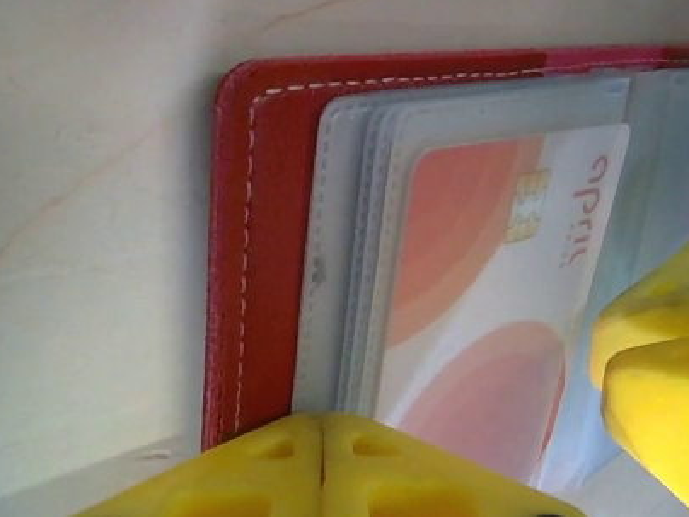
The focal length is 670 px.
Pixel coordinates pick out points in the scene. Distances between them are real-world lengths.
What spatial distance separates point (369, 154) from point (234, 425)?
0.127 feet

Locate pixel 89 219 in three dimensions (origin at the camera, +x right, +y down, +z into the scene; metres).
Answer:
(-0.027, -0.004, 0.069)

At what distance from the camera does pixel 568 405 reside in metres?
0.144

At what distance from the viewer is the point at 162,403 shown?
0.281 feet

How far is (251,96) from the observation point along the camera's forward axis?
0.070 meters

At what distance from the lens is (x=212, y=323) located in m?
0.081

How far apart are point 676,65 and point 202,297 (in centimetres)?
10.7

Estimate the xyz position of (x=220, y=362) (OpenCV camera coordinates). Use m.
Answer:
(-0.015, 0.012, 0.082)

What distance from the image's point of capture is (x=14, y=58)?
0.058m

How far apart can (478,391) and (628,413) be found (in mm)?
23

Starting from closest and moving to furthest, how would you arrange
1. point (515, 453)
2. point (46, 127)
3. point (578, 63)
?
point (46, 127), point (578, 63), point (515, 453)

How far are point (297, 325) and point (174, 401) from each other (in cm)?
1.9

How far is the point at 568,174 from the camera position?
0.356 feet

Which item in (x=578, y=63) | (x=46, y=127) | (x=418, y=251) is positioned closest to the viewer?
(x=46, y=127)

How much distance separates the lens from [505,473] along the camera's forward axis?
13.7 cm

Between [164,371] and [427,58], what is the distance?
0.173 feet

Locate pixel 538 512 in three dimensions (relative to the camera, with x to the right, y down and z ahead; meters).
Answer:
(0.019, 0.025, 0.068)

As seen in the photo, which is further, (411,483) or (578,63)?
(578,63)

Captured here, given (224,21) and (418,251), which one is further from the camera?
(418,251)

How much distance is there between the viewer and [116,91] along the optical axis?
6.6 cm

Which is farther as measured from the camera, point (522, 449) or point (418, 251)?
point (522, 449)

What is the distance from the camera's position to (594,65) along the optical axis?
0.116 meters

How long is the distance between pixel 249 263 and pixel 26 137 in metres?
0.028
